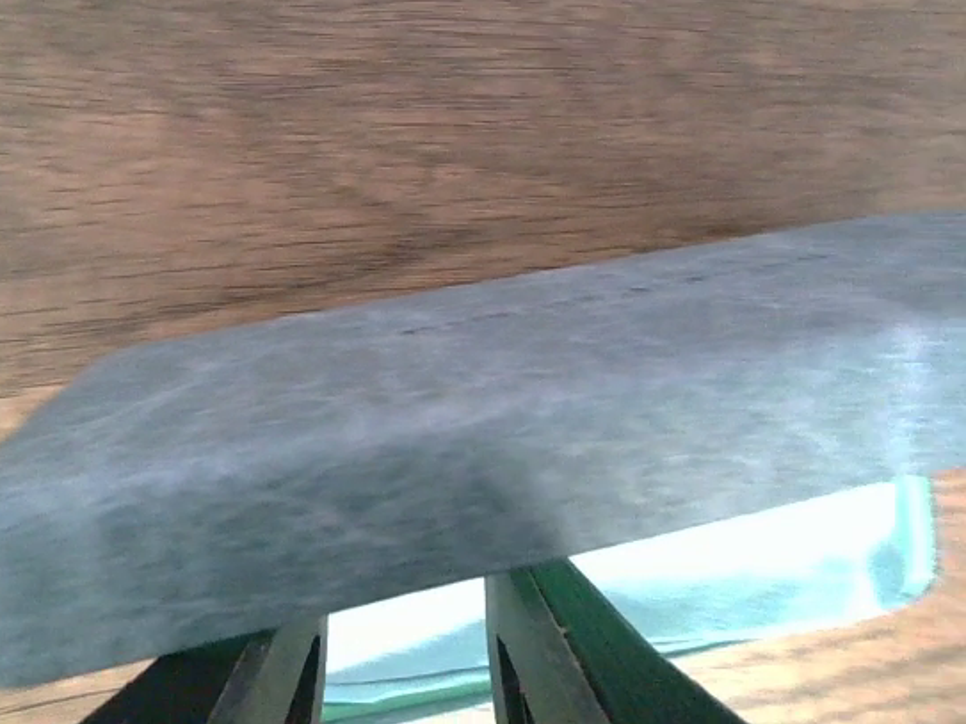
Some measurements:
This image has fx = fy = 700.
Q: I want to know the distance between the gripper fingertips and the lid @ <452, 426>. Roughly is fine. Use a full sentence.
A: The lid @ <452, 426> sits 4 cm from the gripper's fingertips.
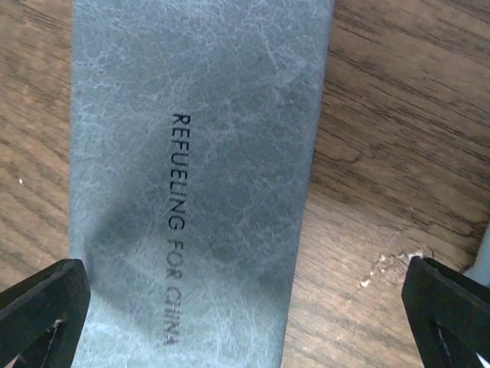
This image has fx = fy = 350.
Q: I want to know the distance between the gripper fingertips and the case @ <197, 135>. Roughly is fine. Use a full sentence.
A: The case @ <197, 135> sits 4 cm from the gripper's fingertips.
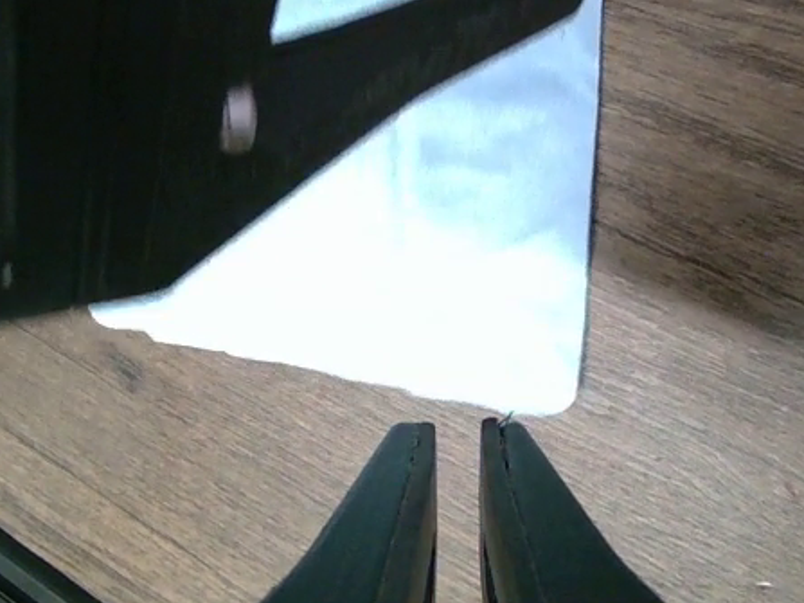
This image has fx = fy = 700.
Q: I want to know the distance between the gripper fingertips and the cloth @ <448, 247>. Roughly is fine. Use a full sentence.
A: The cloth @ <448, 247> sits 6 cm from the gripper's fingertips.
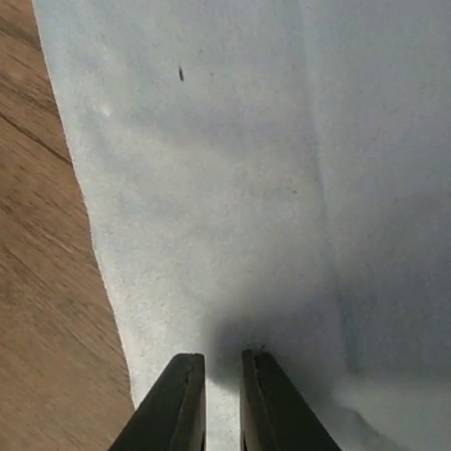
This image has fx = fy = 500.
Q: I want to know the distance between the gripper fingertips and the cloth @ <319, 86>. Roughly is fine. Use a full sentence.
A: The cloth @ <319, 86> sits 6 cm from the gripper's fingertips.
